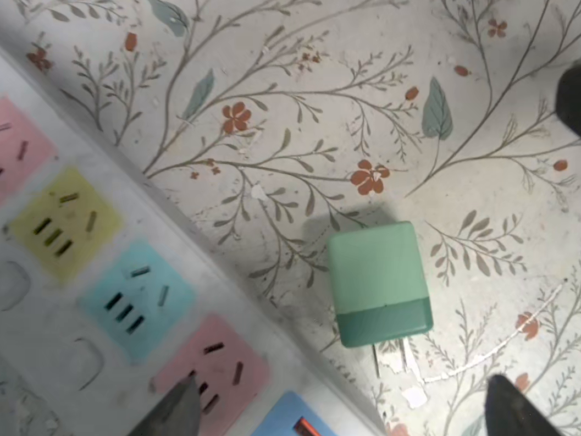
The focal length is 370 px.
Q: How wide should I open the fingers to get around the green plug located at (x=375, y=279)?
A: That'd be about 40 mm.
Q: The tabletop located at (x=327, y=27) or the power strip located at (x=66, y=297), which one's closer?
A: The power strip, I think.
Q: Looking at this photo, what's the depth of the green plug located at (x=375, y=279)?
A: The green plug located at (x=375, y=279) sits about 159 mm away.
